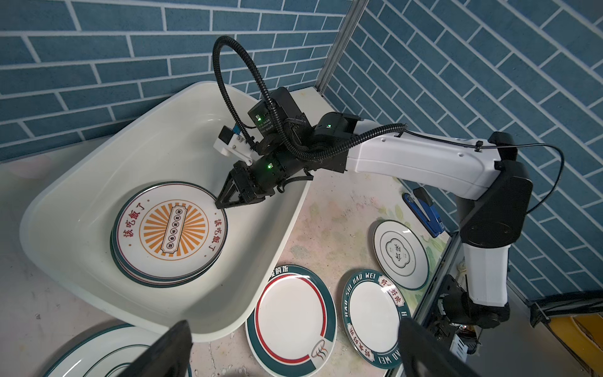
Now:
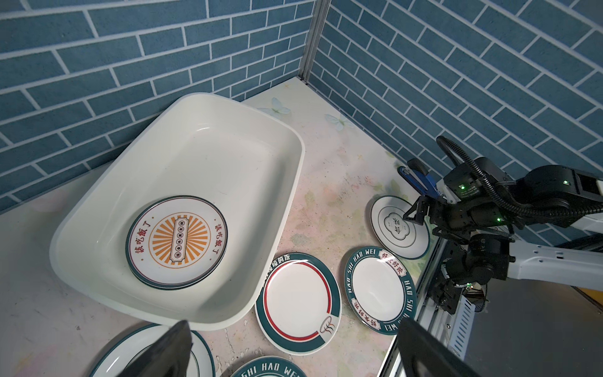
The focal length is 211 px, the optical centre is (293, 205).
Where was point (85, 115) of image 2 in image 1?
[90, 80]
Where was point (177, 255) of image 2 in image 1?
[169, 246]
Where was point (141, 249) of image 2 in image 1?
[131, 233]
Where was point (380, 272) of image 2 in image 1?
[378, 299]
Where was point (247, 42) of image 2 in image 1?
[272, 42]
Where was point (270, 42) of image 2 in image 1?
[294, 47]
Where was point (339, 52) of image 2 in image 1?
[359, 71]
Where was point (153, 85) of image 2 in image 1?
[169, 64]
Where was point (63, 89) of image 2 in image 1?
[71, 46]
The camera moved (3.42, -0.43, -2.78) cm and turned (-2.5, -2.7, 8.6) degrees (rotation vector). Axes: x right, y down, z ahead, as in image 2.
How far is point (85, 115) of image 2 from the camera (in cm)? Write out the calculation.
In image 1: (90, 80)
Lens distortion: small, but non-square pixels can throw off triangulation
Estimated depth ≈ 40.7 cm
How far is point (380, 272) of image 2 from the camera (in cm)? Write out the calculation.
In image 1: (378, 299)
Lens distortion: small, but non-square pixels can throw off triangulation
Estimated depth ≈ 51.6 cm
